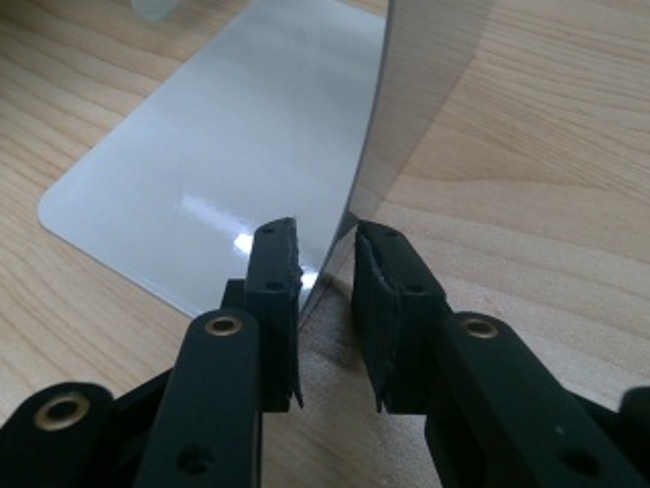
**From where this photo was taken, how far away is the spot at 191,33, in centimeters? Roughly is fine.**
The spot at 191,33 sits about 17 centimeters away.

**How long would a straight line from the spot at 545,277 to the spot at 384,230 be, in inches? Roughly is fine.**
2 inches

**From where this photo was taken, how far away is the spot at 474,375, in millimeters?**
About 60 millimeters.

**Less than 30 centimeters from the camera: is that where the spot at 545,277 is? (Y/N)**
Y.

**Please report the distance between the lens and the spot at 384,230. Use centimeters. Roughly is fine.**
I'd estimate 9 centimeters.

